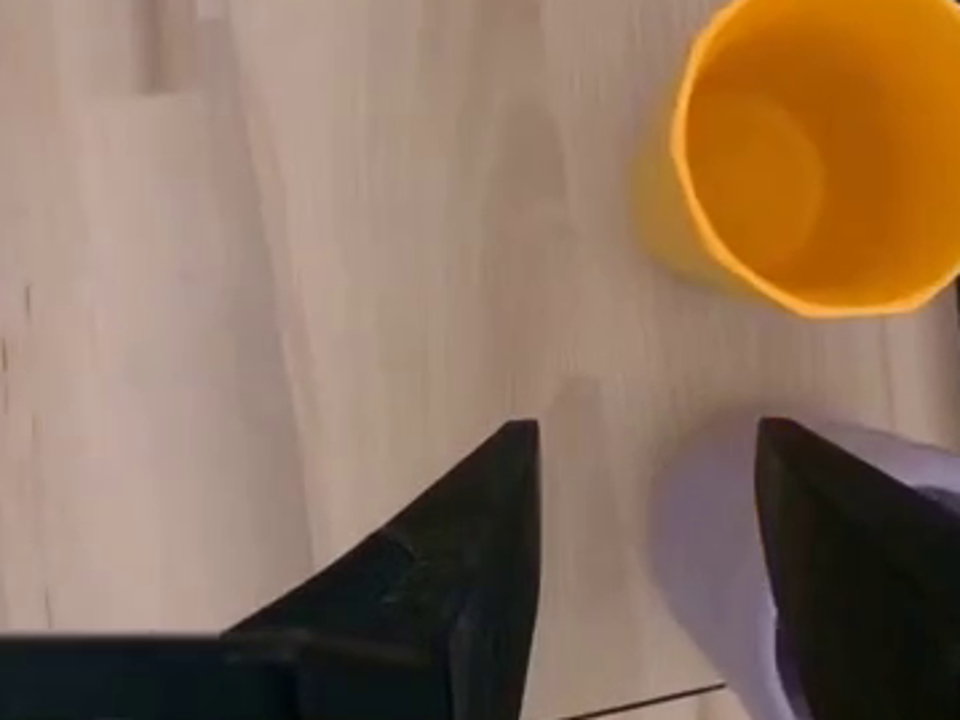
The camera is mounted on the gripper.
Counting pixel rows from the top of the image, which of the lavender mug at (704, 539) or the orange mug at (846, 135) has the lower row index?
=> the orange mug
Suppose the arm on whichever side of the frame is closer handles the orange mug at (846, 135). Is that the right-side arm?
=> yes
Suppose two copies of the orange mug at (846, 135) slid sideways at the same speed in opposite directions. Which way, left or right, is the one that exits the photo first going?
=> right
